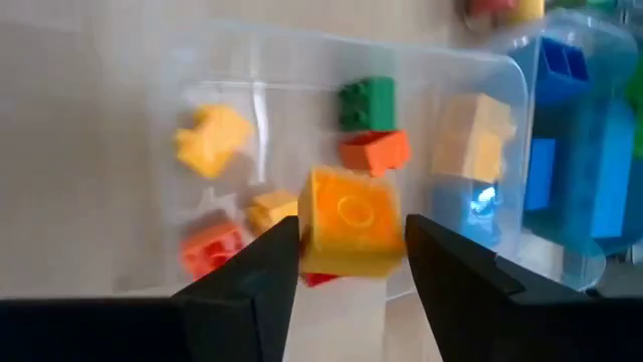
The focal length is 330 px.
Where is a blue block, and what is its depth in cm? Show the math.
Position in the image: (544, 145)
Edge pixels: (535, 209), (544, 139)
Apparent size = √((544 − 535)² + (209 − 139)²) = 71 px
True size ≈ 6.4 cm
Distance from the camera = focal length × true size / apparent size = 330 × 6.4 / 71 = 29.7 cm
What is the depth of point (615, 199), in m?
0.303
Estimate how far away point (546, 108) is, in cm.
30.8
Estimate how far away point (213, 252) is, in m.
0.171
